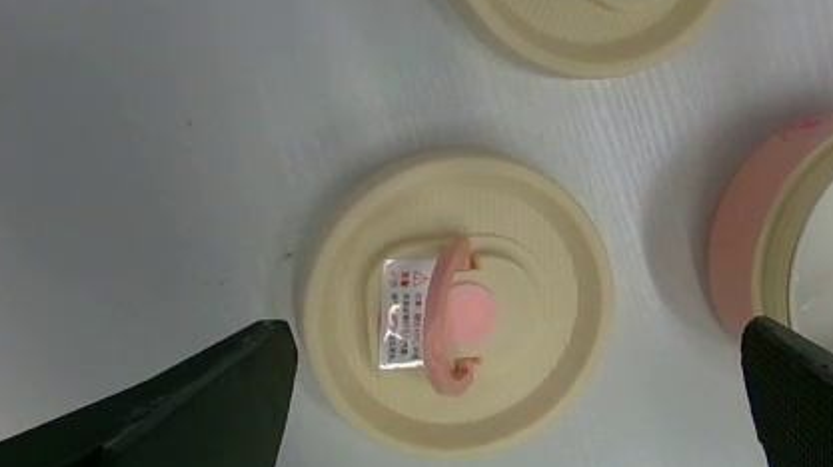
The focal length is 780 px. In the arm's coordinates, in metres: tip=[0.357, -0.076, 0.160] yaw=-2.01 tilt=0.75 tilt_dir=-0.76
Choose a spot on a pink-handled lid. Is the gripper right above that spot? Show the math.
Pink-handled lid: at (456, 328)
Where the gripper would land: (408, 232)
Gap right in the image ~ 0.017 m
Gap up in the image ~ -0.035 m
Image right, in the arm's axes = (cos(yaw), sin(yaw)) = (cos(-2.01), sin(-2.01)) = (-0.425, -0.905)
Image up, in the arm's axes = (-sin(yaw), cos(yaw)) = (0.905, -0.425)
Move = gap right * image right + gap up * image up = 0.017 * (-0.425, -0.905) + (-0.035) * (0.905, -0.425) = (-0.039, -0.001) m
New position = tip + move = (0.357, -0.076) + (-0.039, -0.001) = (0.318, -0.077) m
Distance to move = sqrt((-0.039)**2 + (-0.001)**2) = 0.039 m
Lined up (within 0.02 m)? 0.039 >= 0.02, so no
